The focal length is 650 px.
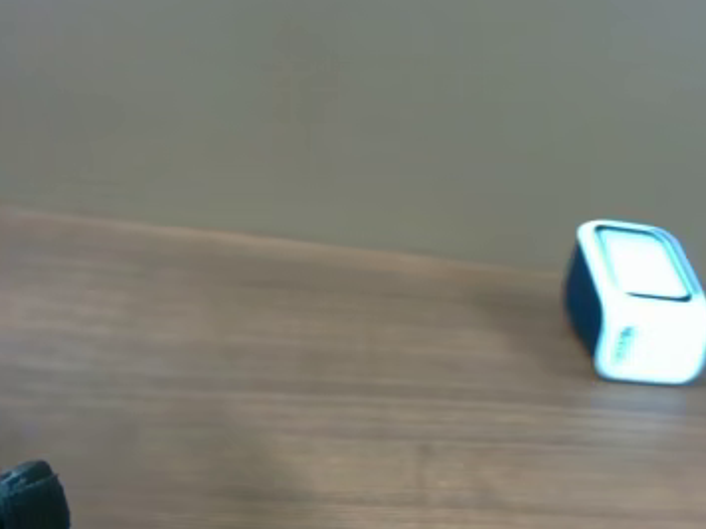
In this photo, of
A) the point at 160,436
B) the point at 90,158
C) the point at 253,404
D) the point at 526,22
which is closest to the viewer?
the point at 160,436

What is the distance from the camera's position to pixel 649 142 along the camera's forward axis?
60.5cm

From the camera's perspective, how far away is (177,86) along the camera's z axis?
58.2 centimetres

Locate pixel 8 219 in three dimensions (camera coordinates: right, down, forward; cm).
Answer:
(-31.0, -4.0, 60.6)

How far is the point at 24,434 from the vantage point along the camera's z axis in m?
0.368

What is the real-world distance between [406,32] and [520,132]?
5.54 inches

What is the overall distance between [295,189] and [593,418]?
0.342 m

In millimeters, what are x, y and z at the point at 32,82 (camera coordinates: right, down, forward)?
(-277, -158, 580)

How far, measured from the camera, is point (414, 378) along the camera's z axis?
18.11 inches

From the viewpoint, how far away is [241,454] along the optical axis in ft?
1.226

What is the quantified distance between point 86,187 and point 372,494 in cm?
42.3

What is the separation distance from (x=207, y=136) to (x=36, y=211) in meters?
0.179

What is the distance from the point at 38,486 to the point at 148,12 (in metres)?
0.539

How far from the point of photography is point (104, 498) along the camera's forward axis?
33.4 centimetres

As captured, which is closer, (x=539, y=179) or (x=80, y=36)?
(x=80, y=36)

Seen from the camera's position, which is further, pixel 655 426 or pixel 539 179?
pixel 539 179

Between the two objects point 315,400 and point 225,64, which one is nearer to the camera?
point 315,400

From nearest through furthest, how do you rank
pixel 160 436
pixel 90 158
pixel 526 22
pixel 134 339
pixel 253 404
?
pixel 160 436 < pixel 253 404 < pixel 134 339 < pixel 526 22 < pixel 90 158

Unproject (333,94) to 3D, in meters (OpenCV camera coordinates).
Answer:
(-0.017, -0.153, 0.585)

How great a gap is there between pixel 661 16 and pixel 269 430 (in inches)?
19.01

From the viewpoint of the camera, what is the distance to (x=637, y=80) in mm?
579

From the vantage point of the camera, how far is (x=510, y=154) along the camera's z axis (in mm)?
611

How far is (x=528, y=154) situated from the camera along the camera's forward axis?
2.004 ft
